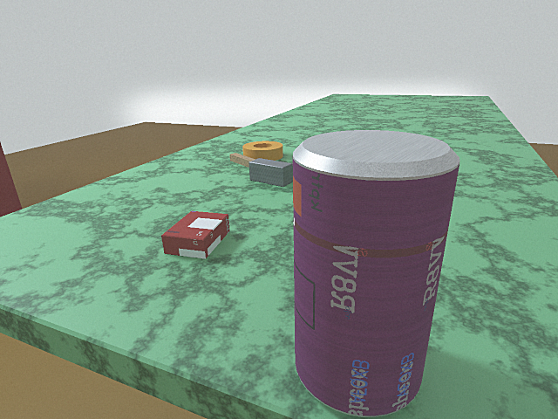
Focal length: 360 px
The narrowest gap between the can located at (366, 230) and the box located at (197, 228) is 12 cm.
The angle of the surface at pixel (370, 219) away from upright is 0 deg.
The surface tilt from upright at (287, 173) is 0 deg.
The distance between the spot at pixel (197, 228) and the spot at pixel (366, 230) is 21 cm.
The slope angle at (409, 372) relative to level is 90 deg.
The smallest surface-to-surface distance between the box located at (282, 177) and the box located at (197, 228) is 14 cm.
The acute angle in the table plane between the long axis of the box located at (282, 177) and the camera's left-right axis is 34 deg.
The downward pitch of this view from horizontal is 23 deg.
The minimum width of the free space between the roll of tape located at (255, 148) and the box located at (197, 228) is 24 cm.
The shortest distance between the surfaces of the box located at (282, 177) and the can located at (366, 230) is 26 cm.
